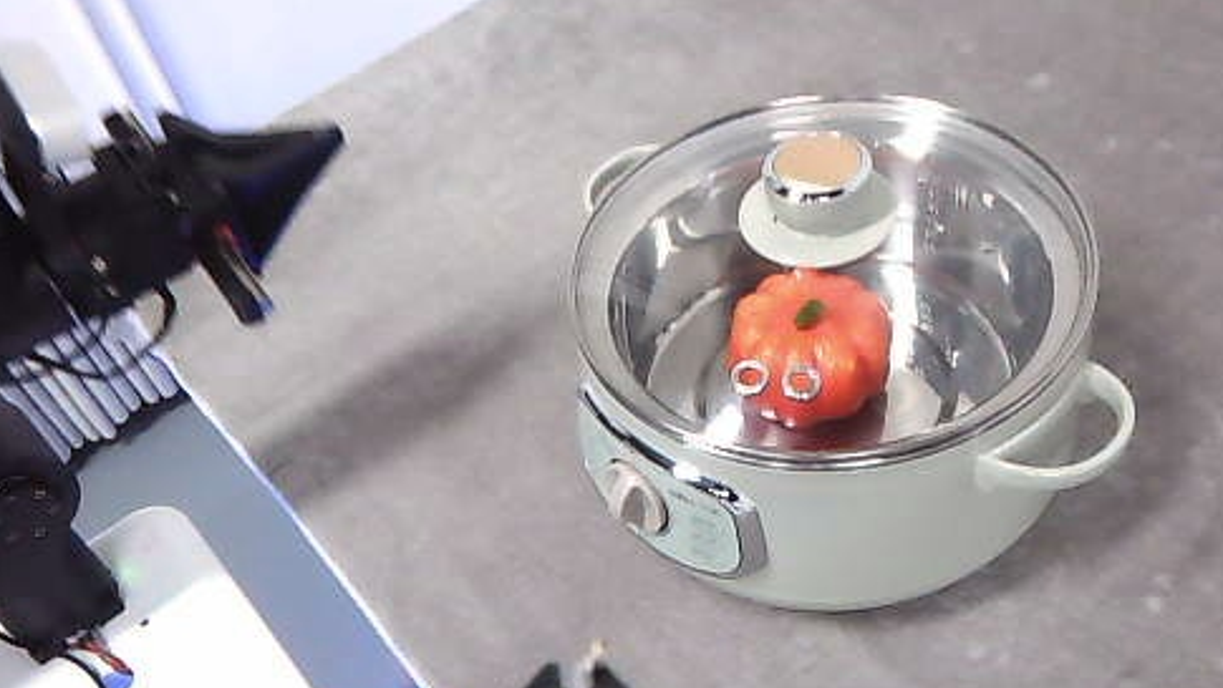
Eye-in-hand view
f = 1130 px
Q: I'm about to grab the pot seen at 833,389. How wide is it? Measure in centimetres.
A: My estimate is 23.7 cm.
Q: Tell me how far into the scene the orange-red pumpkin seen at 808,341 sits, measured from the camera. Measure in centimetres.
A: It's about 54.7 cm away.
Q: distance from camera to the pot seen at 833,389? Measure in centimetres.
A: Around 54.9 cm.
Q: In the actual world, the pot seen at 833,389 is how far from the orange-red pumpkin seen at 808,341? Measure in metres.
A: ~0.026 m
